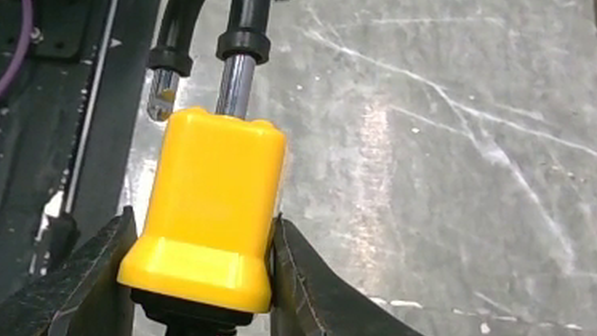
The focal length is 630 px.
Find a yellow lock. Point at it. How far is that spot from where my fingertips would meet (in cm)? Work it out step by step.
Where the fingertips would meet: pixel (201, 234), depth: about 14.9 cm
Yellow lock: pixel (200, 248), depth: about 11.2 cm
Forward = object depth - fingertip depth = 11.2 - 14.9 = -3.7 cm
Right of the fingertips: about 0.1 cm
Down from the fingertips: about -0.2 cm
Straight-line distance = sqrt(forward^2 + right^2 + down^2) = sqrt((-3.7)^2 + 0.1^2 + (-0.2)^2) = 3.7 cm
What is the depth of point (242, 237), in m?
0.113
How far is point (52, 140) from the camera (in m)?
0.467
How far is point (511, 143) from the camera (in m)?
0.447
